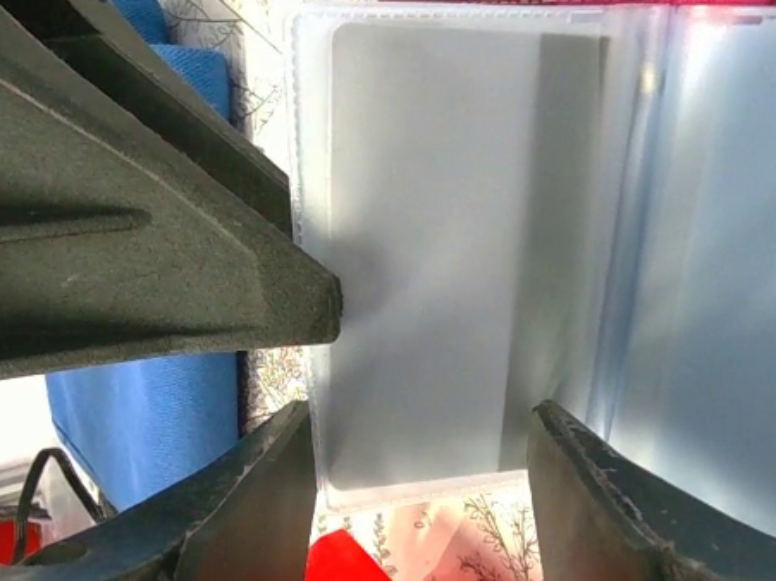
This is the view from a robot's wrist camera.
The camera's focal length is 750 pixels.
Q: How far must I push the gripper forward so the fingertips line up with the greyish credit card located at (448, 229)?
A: ~1.5 centimeters
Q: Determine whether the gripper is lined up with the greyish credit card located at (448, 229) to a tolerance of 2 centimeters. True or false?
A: false
